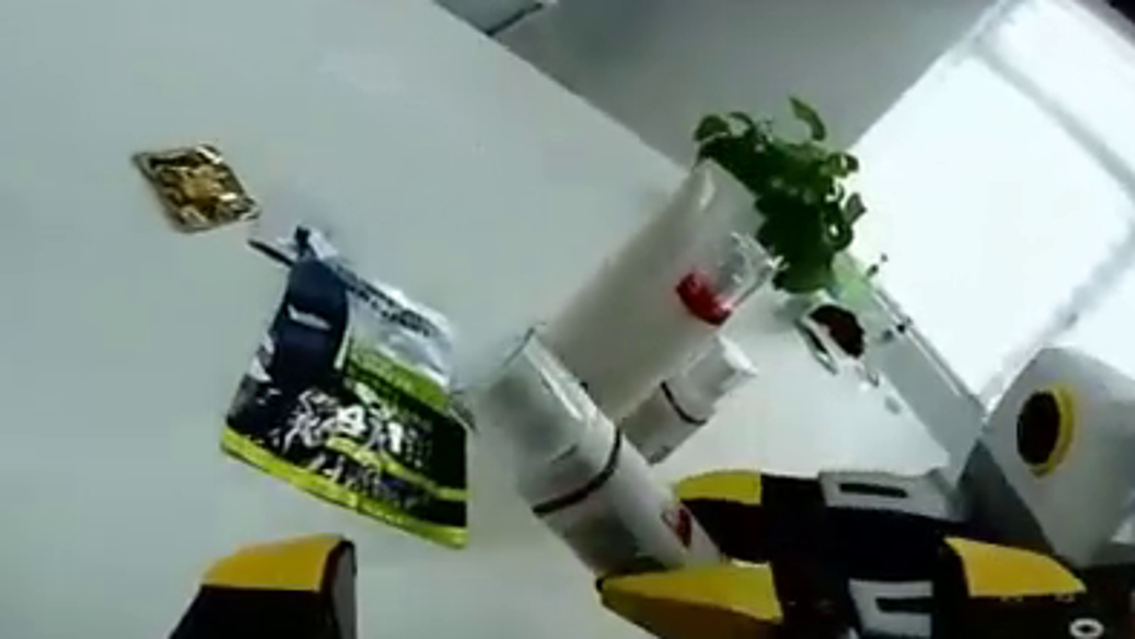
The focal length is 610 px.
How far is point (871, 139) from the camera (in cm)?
260.0
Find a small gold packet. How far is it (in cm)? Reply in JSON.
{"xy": [203, 191], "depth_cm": 26.9}
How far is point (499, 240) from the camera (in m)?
0.521
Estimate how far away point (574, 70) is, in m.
3.393
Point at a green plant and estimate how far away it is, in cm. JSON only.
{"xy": [810, 208], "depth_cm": 105.4}
